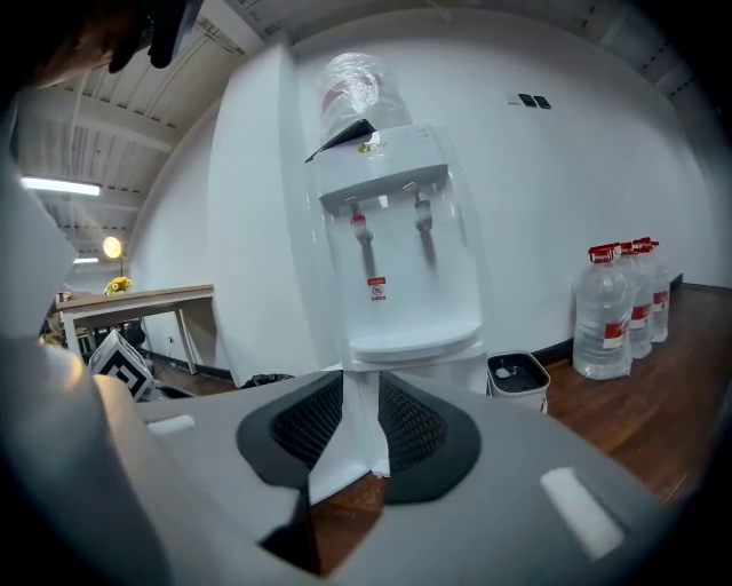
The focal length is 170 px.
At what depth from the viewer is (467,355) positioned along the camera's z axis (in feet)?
0.876

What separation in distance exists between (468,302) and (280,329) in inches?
23.10

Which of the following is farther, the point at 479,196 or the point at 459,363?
the point at 479,196

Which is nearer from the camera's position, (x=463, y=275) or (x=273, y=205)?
(x=463, y=275)

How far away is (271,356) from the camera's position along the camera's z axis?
0.605m

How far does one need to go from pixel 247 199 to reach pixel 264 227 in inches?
6.66

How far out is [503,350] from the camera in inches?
22.24

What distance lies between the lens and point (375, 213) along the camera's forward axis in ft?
1.008

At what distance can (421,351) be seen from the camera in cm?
26.5

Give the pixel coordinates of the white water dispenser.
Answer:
[389, 230]

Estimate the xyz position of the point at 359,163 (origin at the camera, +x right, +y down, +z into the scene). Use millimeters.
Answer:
(-12, -226, 270)

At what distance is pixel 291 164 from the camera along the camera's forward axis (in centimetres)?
57.9

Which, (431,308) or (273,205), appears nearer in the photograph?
(431,308)

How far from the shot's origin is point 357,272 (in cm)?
32.6

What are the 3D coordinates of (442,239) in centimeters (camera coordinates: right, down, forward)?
(13.5, -8.7, 28.6)

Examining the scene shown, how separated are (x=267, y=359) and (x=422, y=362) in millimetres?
624

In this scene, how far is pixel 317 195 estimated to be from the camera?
0.974 ft

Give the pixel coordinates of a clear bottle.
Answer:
(355, 87)

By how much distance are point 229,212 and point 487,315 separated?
3.104 ft
